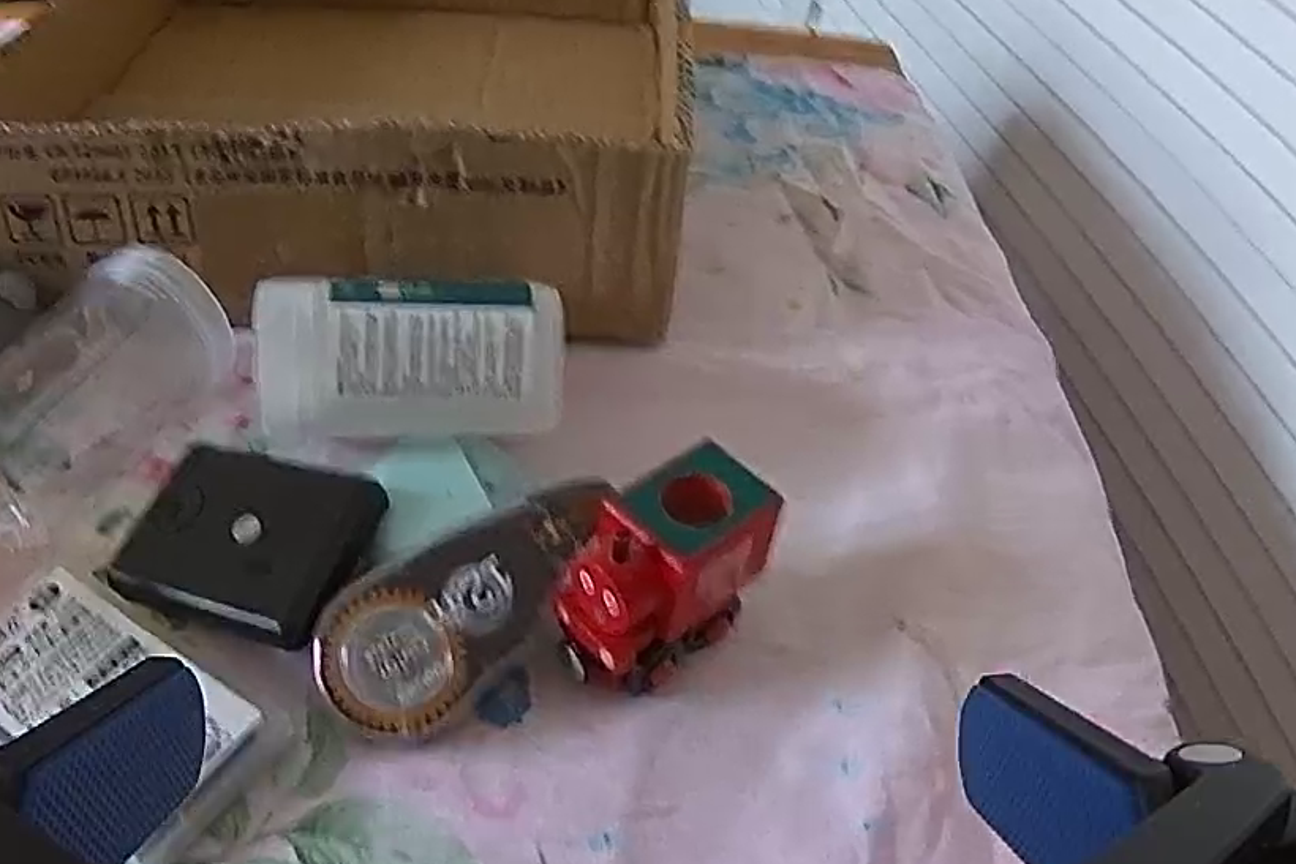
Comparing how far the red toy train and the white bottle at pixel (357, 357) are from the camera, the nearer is the red toy train.
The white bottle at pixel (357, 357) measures 42 millimetres across.
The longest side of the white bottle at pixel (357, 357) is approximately 82 millimetres.
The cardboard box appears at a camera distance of 501 millimetres.
